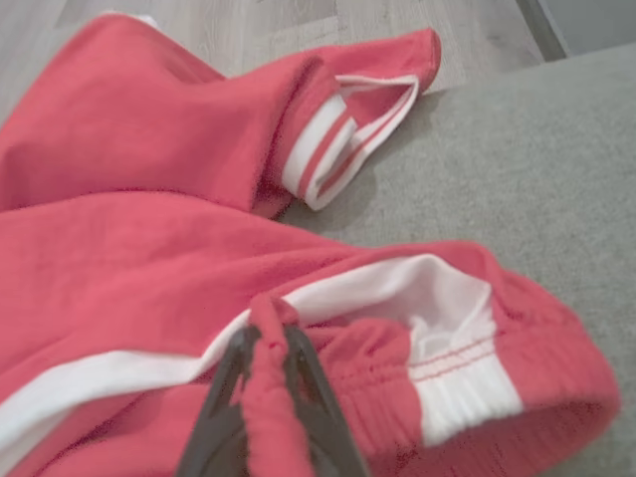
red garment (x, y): [79, 261]
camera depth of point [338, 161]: 18.6cm
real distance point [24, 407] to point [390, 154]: 16.3cm
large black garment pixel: not in the image
